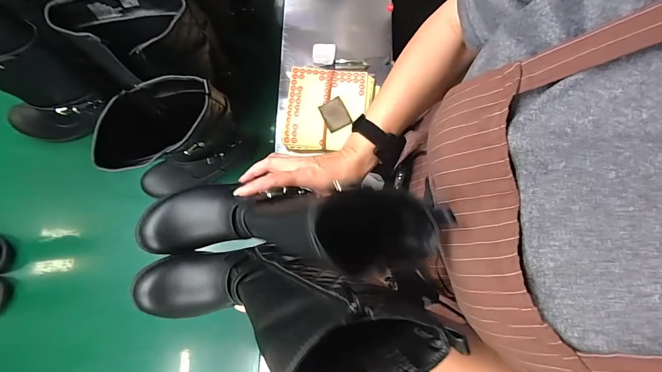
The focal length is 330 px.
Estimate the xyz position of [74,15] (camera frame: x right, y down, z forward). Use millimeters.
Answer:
(-330, -220, 420)

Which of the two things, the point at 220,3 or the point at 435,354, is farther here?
the point at 220,3

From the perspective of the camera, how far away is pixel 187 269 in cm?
37.5

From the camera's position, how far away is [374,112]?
43.9cm

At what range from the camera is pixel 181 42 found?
1.480 ft

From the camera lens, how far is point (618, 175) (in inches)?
7.12

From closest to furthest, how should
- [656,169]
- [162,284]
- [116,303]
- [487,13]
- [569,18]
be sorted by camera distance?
[656,169] → [569,18] → [487,13] → [162,284] → [116,303]

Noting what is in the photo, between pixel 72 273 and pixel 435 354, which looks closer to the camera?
pixel 435 354

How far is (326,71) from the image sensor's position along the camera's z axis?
2.269ft

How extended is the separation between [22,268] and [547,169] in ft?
3.082

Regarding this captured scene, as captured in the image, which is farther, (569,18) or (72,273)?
(72,273)

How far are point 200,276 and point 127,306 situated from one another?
1.548ft

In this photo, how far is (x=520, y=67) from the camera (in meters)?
0.231

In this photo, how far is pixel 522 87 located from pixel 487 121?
31 millimetres

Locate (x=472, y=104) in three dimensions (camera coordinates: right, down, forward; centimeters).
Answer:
(11.3, -6.5, 26.0)

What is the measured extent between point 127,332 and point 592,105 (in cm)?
85.7

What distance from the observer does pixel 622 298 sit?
0.183 metres

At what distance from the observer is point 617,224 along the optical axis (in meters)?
0.180

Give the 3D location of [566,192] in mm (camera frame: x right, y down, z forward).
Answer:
(148, 4, 206)

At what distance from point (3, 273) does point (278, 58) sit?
0.782 meters

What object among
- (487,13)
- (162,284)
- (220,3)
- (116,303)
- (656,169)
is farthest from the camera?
(116,303)

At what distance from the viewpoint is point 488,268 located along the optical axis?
0.236m

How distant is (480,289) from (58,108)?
744 millimetres
